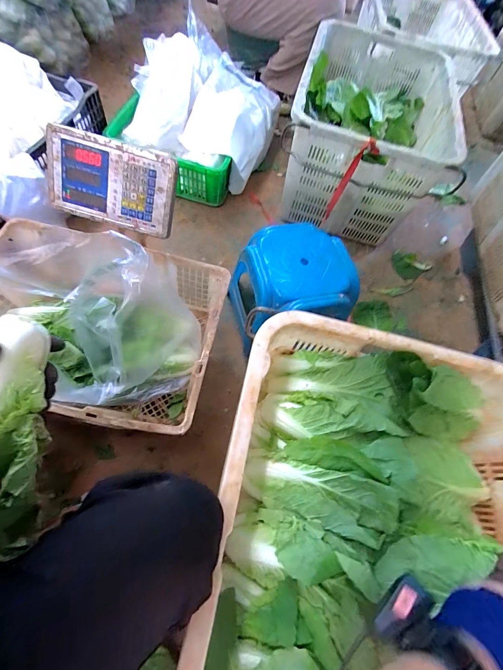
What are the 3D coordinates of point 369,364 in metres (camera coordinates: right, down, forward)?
(0.203, 0.052, 0.515)

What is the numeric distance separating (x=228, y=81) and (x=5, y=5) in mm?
789

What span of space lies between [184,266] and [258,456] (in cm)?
41.0

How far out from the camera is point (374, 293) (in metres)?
1.000

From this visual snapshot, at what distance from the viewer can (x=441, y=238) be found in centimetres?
115.0

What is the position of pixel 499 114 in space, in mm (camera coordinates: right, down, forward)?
(1249, -1110, 1510)

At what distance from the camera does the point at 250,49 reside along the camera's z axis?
4.148 feet

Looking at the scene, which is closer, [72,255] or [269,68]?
[72,255]

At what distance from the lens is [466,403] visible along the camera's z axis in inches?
18.64

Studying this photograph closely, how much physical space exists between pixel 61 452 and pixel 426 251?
126.3 cm

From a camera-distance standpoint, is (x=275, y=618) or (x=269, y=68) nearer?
(x=275, y=618)

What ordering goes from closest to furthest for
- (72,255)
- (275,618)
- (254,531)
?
(275,618)
(254,531)
(72,255)

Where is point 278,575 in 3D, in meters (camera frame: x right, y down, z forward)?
(0.035, 0.306, 0.381)

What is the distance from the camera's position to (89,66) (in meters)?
1.268

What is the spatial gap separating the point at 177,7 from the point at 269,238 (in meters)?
1.751

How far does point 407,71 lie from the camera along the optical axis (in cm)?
111.0

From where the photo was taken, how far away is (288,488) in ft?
1.420

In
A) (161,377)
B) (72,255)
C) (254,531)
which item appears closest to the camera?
(254,531)

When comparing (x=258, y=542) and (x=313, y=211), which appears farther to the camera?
(x=313, y=211)

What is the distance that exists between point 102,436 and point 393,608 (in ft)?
1.941

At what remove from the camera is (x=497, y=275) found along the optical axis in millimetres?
828

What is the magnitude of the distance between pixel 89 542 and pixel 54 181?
64.3cm

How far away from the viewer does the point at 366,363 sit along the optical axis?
517mm
